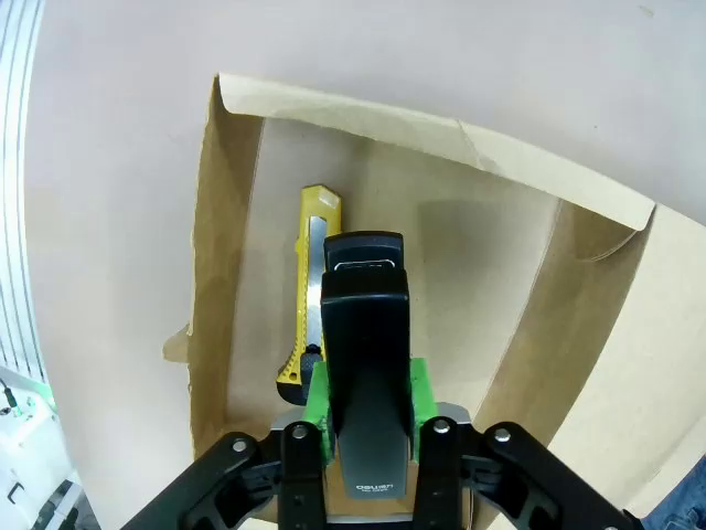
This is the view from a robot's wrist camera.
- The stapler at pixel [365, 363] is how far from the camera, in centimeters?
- 12.0 centimeters
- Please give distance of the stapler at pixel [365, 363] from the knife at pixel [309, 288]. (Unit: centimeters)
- 12.1 centimeters
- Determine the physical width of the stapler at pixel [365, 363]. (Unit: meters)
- 0.025 meters
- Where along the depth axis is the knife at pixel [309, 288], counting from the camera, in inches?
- 9.3 inches
